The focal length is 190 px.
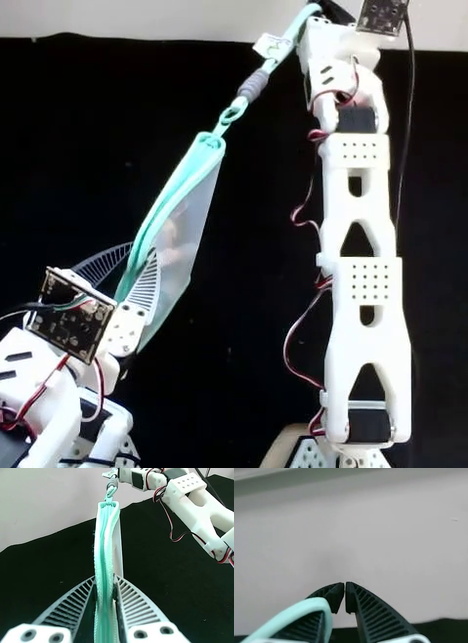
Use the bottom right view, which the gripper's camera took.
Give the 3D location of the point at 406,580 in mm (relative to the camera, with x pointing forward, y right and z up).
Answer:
(256, 75, -34)

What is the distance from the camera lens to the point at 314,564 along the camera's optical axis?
0.255 metres

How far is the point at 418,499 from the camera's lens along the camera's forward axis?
9.38 inches

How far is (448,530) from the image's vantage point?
0.783ft

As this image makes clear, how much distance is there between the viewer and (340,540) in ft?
0.823

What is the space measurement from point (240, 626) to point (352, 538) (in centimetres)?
19.9

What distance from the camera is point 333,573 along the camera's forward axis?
0.253 metres

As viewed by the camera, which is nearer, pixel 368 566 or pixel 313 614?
pixel 313 614

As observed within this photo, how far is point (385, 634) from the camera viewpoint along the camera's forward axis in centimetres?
8.6

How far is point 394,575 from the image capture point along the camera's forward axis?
255 millimetres

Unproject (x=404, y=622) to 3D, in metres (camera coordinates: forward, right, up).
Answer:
(0.089, 0.025, -0.032)

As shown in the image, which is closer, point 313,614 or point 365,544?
point 313,614

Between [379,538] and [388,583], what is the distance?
0.207ft

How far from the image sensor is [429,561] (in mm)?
251

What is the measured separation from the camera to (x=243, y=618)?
27.3cm

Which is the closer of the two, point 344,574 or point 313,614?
point 313,614

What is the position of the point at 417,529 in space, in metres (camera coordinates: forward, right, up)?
(0.241, 0.085, 0.033)

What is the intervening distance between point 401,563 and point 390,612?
0.163 metres

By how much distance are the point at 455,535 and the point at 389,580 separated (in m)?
0.103

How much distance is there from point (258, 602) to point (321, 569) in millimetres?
97

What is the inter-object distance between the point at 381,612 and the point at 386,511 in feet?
0.558
